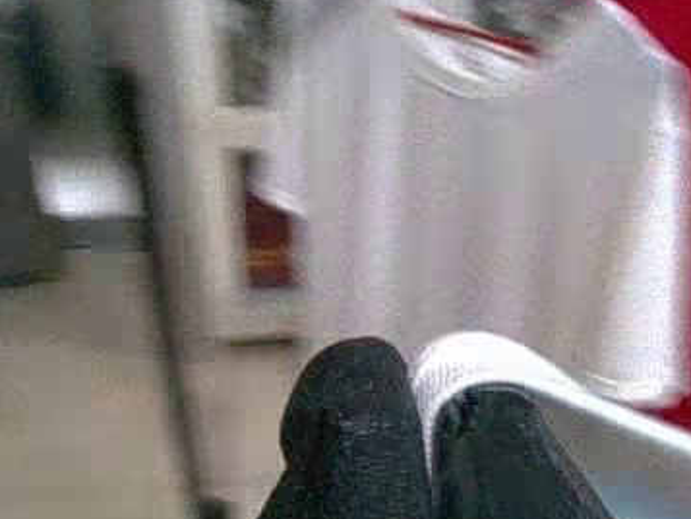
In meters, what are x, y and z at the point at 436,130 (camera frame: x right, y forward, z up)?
(0.072, 0.634, 0.101)

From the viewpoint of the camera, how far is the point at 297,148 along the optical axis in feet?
2.373

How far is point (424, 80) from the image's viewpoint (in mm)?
624

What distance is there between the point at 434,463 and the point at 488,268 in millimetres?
586

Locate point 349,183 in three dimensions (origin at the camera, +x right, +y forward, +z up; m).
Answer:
(0.003, 0.706, 0.067)

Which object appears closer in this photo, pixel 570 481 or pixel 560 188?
pixel 570 481

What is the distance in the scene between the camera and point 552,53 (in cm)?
54.3

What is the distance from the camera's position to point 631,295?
0.558 m

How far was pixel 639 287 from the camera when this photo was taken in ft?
1.806

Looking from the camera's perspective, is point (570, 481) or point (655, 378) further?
point (655, 378)

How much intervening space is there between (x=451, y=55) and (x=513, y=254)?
162mm

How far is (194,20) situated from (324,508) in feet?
3.577

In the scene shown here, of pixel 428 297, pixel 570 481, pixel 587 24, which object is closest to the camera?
pixel 570 481

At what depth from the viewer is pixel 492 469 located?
0.221 feet

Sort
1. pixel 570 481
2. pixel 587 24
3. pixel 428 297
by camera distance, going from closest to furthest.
pixel 570 481, pixel 587 24, pixel 428 297

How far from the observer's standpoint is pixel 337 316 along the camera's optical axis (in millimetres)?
781

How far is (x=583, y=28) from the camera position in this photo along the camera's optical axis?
1.700 ft

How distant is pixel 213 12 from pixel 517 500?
1.099 metres

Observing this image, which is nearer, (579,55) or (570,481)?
(570,481)

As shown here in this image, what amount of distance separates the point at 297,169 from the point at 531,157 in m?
0.235

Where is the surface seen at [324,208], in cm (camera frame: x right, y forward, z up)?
(-2.0, 73.1, 4.6)

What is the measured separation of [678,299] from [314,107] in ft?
1.109

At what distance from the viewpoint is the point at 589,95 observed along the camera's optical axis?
0.532m
